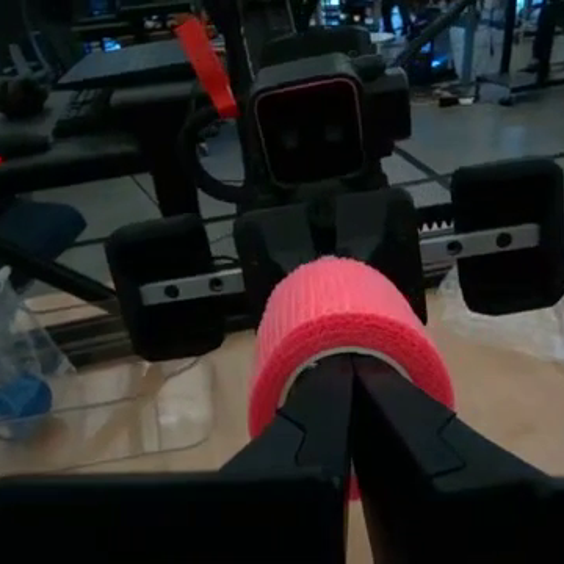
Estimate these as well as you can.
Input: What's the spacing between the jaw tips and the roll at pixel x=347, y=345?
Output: 0.006 m
